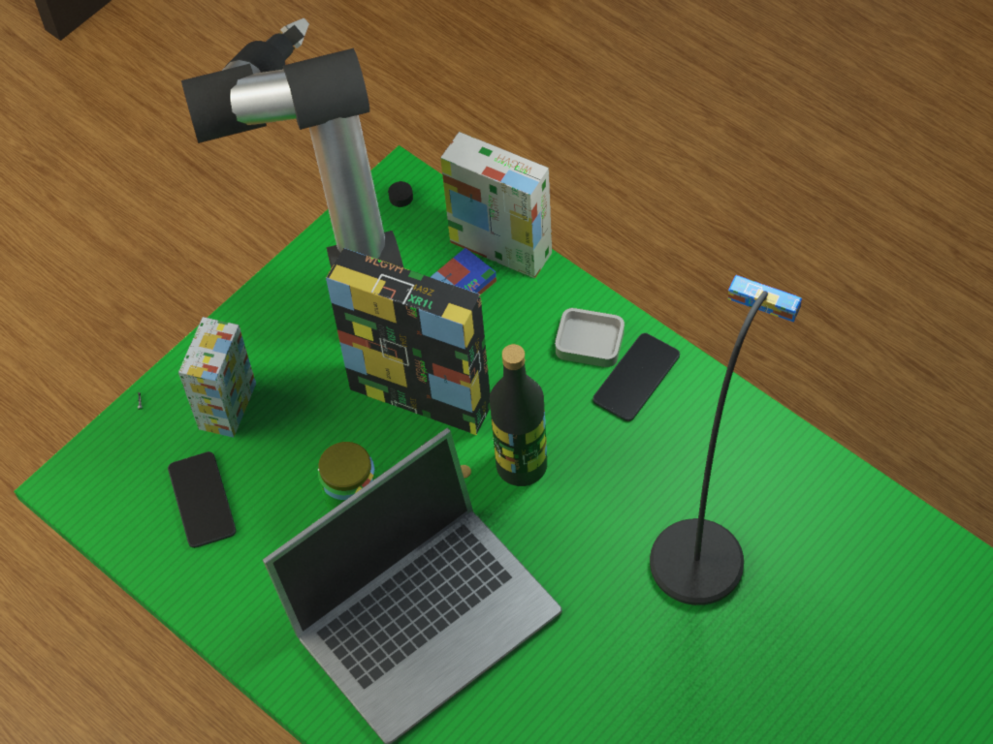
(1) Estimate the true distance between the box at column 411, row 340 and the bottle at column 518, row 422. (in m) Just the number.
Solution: 0.19
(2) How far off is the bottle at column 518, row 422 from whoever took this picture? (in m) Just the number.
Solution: 2.66
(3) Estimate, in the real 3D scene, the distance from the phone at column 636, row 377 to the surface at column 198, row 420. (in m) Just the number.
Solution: 0.66
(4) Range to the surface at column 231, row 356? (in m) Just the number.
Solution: 2.79
